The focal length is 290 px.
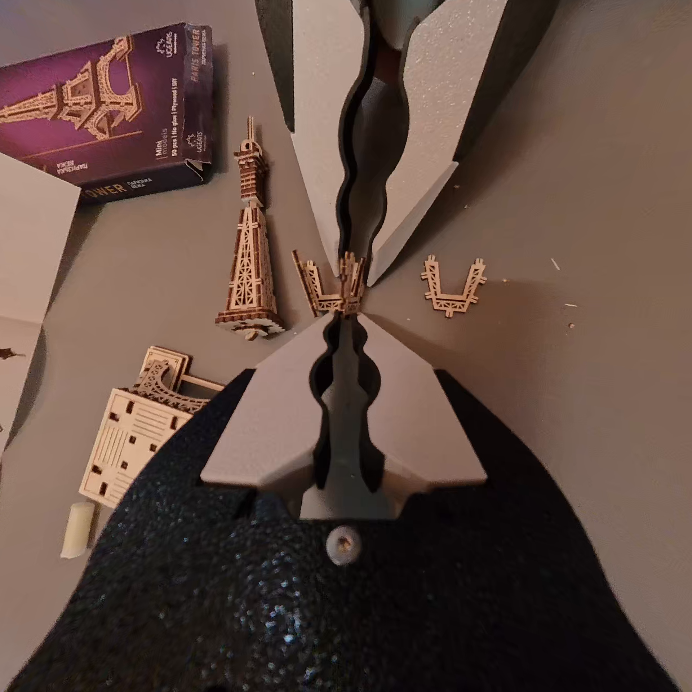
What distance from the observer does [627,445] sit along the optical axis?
0.425 ft

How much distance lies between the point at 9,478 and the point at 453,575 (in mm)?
253

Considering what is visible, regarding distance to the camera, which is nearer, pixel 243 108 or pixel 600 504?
pixel 600 504

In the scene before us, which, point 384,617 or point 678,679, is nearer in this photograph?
point 384,617

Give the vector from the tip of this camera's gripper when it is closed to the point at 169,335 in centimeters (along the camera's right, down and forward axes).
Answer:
(-10.2, 0.8, 1.5)

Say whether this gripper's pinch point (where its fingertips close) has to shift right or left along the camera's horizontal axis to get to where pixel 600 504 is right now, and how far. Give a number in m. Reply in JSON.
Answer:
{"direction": "right", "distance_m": 0.113}

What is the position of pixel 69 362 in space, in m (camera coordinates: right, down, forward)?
(-0.166, 0.010, 0.175)

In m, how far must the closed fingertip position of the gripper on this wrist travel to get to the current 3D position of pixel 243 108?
0.15

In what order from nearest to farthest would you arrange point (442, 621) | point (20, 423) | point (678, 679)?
point (442, 621), point (678, 679), point (20, 423)

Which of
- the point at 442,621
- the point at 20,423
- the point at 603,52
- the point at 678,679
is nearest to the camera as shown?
the point at 442,621

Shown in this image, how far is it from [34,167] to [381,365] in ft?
0.79

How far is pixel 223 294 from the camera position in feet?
0.55

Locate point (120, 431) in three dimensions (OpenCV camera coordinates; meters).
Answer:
(-0.097, 0.037, 0.125)

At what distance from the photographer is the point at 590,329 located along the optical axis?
13.7cm

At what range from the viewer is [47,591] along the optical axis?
160 mm

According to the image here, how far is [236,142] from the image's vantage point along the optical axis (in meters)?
0.18

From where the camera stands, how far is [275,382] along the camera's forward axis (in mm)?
91

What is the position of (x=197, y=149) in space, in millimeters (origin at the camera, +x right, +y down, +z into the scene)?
(-82, -109, 161)

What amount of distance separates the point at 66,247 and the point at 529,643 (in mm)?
270

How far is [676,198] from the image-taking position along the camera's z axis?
5.43 inches

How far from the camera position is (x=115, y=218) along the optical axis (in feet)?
0.60

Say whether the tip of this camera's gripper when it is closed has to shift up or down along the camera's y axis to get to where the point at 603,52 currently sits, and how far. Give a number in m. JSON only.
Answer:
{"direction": "up", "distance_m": 0.138}

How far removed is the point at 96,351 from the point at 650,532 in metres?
0.29

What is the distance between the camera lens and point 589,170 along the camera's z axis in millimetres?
145

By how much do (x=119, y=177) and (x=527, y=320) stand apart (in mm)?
234

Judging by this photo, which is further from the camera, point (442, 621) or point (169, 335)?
point (169, 335)
